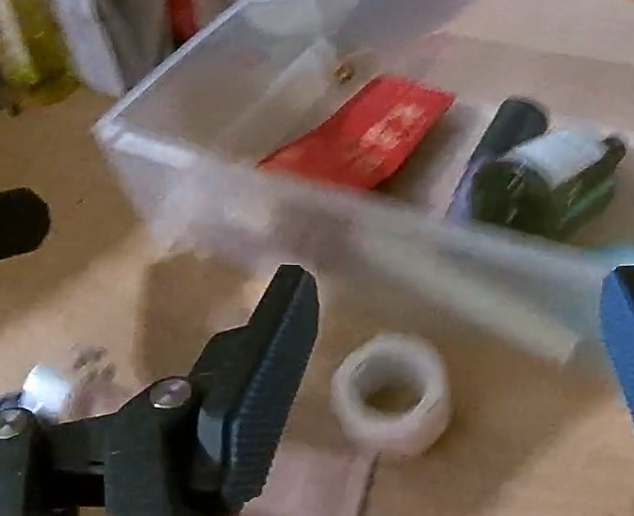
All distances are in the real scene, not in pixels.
From the point at (328, 370) to the point at (522, 74) it is 18 centimetres.
From the point at (295, 451) to the point at (140, 272) it is 12 centimetres.
From the point at (528, 494) to the point at (133, 360) it is 17 centimetres.
